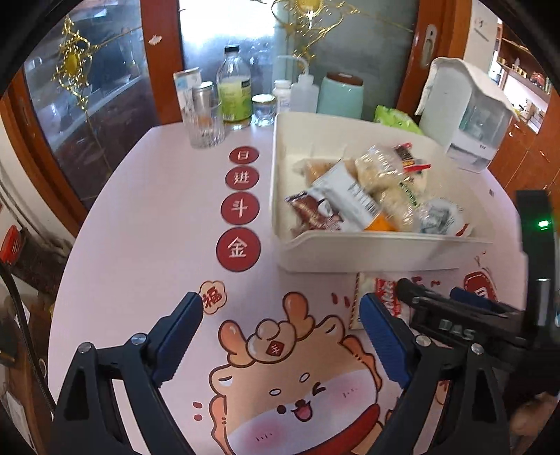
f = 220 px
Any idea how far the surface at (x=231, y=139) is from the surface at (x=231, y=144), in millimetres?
25 mm
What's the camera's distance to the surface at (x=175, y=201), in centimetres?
30.7 cm
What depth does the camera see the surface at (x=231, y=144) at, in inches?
15.8 in
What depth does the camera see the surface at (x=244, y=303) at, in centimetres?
22.2 cm
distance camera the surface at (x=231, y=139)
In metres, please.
0.416 m
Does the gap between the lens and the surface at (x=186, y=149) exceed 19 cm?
Yep
